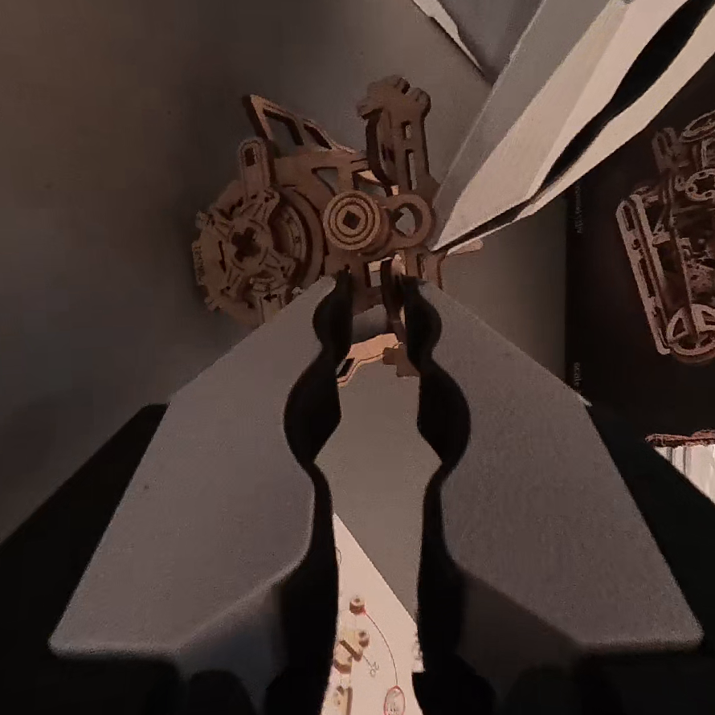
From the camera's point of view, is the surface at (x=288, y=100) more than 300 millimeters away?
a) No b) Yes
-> a) No
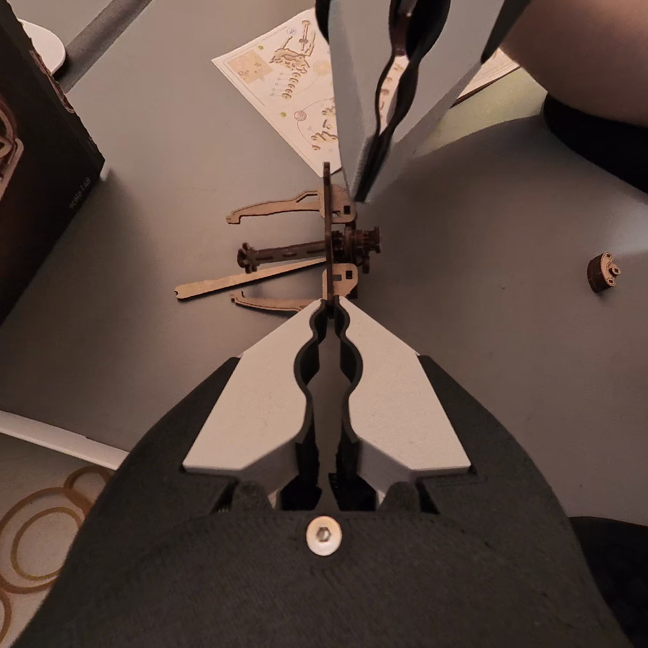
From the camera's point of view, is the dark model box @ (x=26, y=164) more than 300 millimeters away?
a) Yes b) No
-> b) No
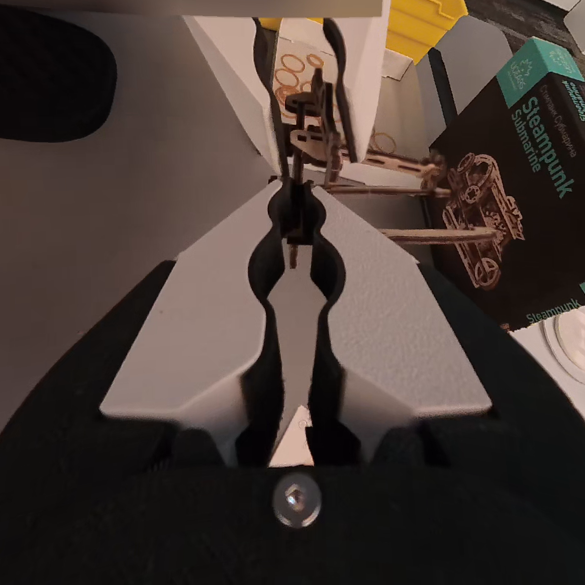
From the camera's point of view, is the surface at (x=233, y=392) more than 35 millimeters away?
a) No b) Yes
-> b) Yes
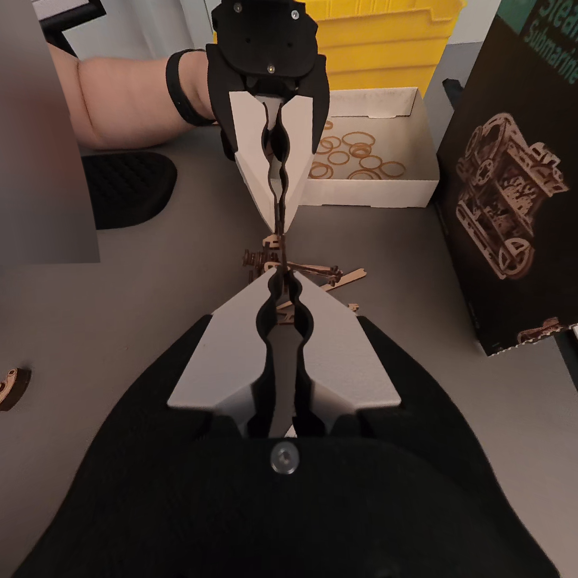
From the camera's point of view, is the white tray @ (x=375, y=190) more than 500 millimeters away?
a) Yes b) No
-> b) No
